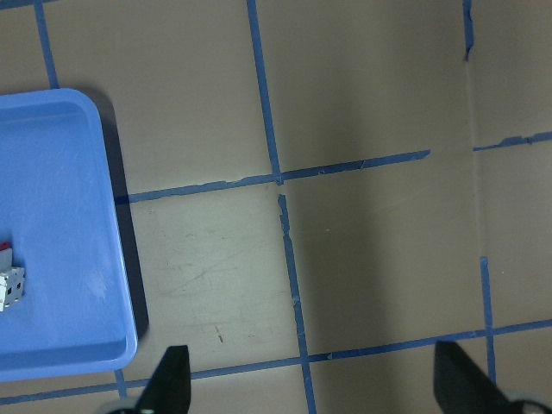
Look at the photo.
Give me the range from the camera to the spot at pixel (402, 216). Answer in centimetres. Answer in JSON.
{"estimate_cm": 49.0}

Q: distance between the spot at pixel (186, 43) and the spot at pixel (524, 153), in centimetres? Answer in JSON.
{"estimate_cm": 42.0}

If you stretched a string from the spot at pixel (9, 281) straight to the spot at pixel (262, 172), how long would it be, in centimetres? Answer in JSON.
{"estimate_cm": 32.2}

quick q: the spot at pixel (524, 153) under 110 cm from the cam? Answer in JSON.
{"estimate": true}

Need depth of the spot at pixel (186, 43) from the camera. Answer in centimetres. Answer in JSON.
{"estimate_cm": 45.6}

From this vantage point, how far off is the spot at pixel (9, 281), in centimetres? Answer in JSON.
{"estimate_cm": 46.5}

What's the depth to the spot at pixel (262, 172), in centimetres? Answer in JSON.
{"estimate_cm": 47.9}

